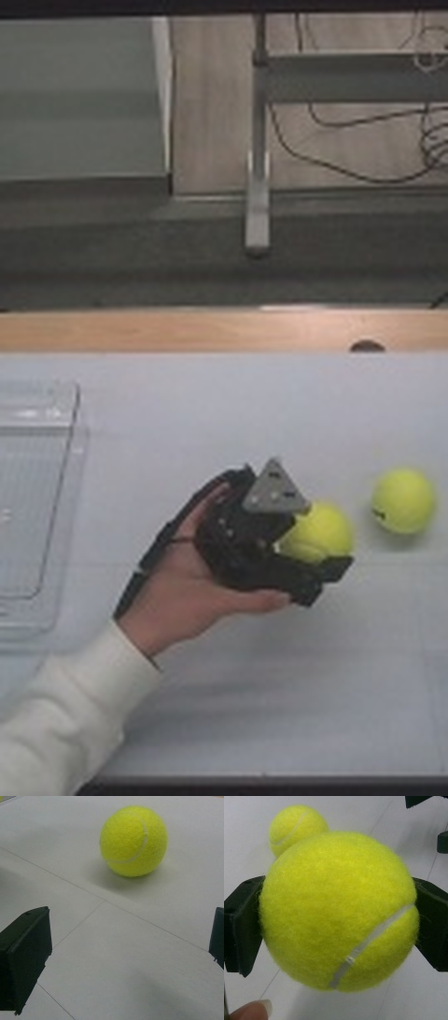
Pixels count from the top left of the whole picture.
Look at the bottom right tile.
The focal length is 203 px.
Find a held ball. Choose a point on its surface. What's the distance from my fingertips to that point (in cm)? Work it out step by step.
Where the fingertips would meet: pixel (329, 899), depth ≈ 10.8 cm
Held ball: pixel (296, 825), depth ≈ 19.0 cm
Forward = object depth - fingertip depth = 19.0 - 10.8 = 8.2 cm
Right of the fingertips ≈ -2.8 cm
Down from the fingertips ≈ -7.3 cm
Straight-line distance = sqrt(forward^2 + right^2 + down^2) = sqrt(8.2^2 + (-2.8)^2 + (-7.3)^2) = 11.3 cm
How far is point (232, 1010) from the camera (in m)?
0.16
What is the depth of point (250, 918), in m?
0.09
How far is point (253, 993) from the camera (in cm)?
16.9
